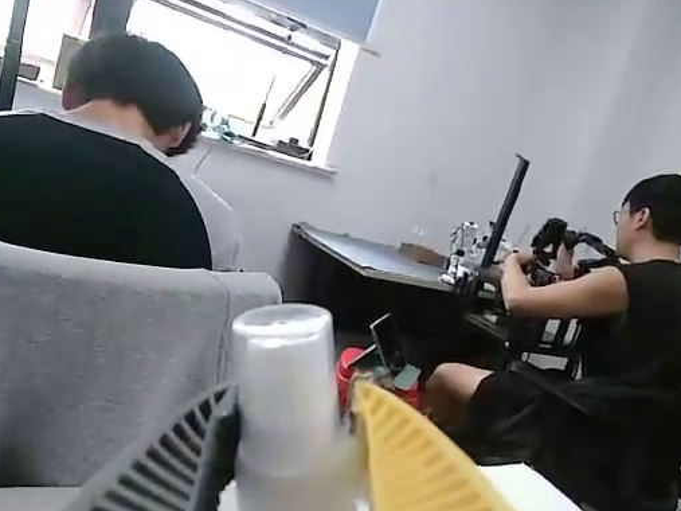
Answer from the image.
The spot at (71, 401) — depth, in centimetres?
Maybe 47.5 cm.
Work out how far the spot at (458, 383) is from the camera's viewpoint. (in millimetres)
Around 1739 mm.
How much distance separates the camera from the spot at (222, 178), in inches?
Around 91.0 in.
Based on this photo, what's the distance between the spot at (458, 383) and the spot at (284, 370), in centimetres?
I'd say 170.2 cm.
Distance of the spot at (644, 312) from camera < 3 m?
yes
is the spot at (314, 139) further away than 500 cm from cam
no
